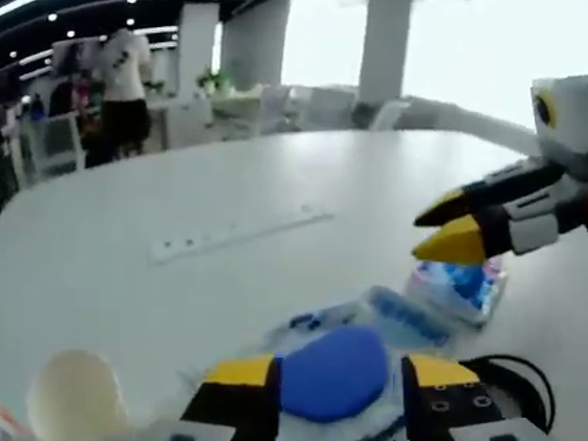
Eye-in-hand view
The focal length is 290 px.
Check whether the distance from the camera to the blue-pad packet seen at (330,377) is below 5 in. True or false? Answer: False.
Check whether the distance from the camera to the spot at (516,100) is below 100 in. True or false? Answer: True.
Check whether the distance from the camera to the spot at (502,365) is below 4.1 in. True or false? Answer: False.
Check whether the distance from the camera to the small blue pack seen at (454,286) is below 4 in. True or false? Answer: False.
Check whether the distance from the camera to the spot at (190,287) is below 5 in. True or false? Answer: False.
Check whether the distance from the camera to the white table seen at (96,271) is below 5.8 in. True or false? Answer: False.
